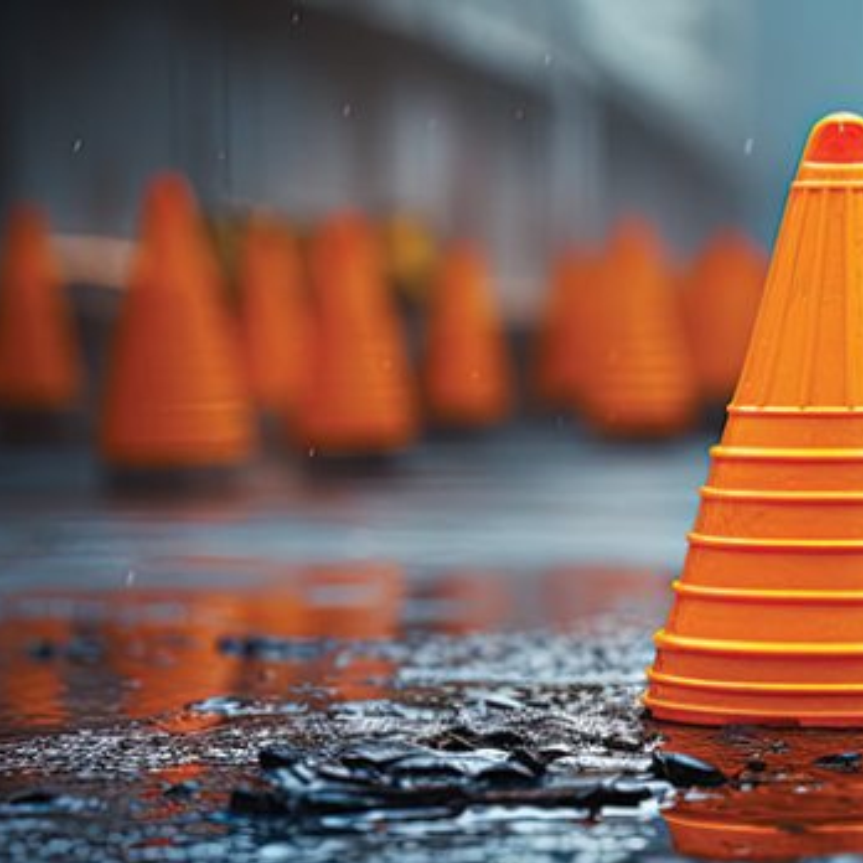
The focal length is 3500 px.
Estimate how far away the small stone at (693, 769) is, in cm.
633.2
